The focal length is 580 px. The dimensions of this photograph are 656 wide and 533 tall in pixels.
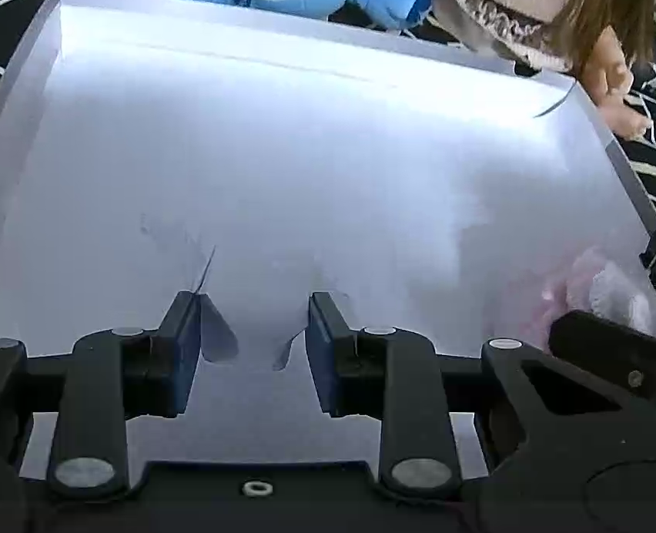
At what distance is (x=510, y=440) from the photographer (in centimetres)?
7.7

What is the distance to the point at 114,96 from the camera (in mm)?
239

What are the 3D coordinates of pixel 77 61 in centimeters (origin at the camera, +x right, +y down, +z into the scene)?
(-12.0, -9.6, 24.4)

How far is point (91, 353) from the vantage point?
0.088 m

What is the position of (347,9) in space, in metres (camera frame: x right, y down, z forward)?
(0.014, -0.153, 0.322)

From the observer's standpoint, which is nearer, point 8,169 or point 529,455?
point 529,455

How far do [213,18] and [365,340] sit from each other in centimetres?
21.0

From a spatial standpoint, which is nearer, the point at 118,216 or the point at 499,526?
the point at 499,526

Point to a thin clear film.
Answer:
[219,337]

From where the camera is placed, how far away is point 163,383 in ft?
0.317

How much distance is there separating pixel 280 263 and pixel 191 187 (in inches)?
1.89

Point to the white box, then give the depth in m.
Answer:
(15, 114), 0.193 m

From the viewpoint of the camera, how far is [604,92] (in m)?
0.361

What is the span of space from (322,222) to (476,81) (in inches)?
5.48

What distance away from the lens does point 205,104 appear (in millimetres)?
252

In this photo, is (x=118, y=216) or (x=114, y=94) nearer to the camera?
(x=118, y=216)

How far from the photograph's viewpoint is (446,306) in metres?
0.227

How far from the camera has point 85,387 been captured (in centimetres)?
7.8

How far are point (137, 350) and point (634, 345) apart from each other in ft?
0.431
